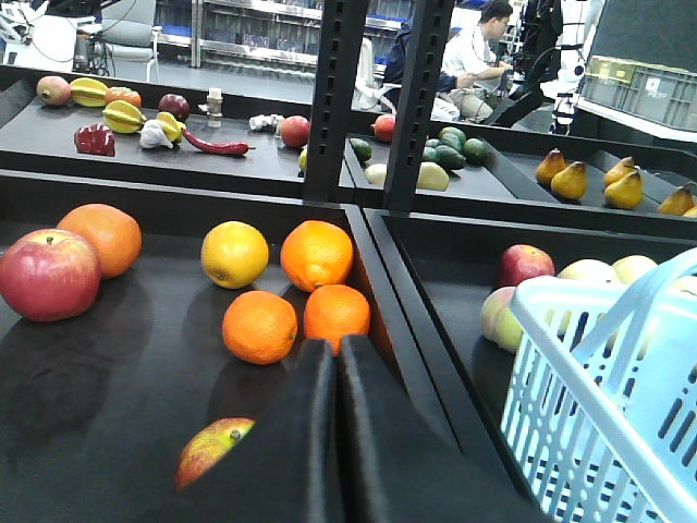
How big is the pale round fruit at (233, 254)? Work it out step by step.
Actual size ≈ 8.2 cm
Opposite edges: (200, 254), (268, 254)
Size in the image = 268 - 200 = 68 px
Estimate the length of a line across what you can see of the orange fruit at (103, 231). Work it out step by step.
Actual size ≈ 8.8 cm
Opposite edges: (81, 206), (132, 264)
Size in the image = √((132 - 81)² + (264 - 206)²) = 77 px
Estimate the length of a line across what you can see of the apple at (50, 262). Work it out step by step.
Actual size ≈ 9.5 cm
Opposite edges: (50, 229), (50, 320)
Size in the image = 320 - 229 = 91 px
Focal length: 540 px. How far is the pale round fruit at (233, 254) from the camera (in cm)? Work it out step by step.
Distance = focal length · actual size / size in the image = 540 · 8.2 / 68 = 65.1 cm
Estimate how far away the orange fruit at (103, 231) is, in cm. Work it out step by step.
Distance = focal length · actual size / size in the image = 540 · 8.8 / 77 = 61.7 cm
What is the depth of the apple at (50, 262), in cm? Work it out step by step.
Distance = focal length · actual size / size in the image = 540 · 9.5 / 91 = 56.4 cm
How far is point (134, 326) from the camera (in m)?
0.581
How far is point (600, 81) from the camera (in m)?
2.693
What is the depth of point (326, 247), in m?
0.665
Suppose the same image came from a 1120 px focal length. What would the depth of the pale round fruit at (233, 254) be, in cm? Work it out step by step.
Distance = focal length · actual size / size in the image = 1120 · 8.2 / 68 = 135.1 cm
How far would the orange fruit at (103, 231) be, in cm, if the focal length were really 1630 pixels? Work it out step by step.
Distance = focal length · actual size / size in the image = 1630 · 8.8 / 77 = 186.3 cm
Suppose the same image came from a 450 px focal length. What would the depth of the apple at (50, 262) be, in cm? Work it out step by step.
Distance = focal length · actual size / size in the image = 450 · 9.5 / 91 = 47.0 cm
